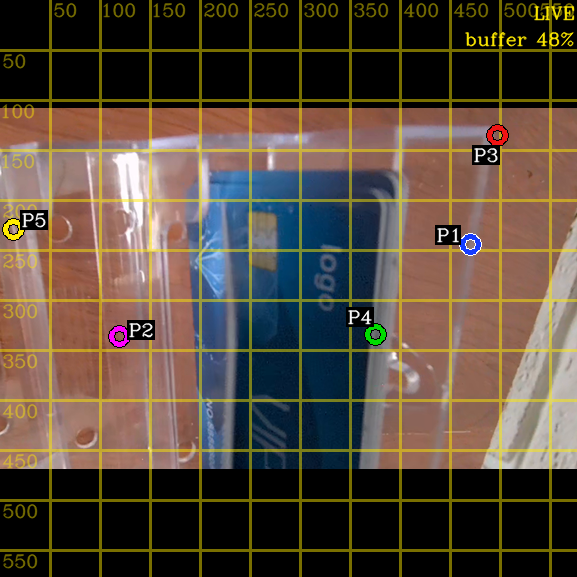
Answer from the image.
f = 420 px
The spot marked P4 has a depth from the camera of eight centimetres.
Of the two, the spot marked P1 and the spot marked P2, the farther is the spot marked P1.
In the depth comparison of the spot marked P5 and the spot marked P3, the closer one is the spot marked P5.
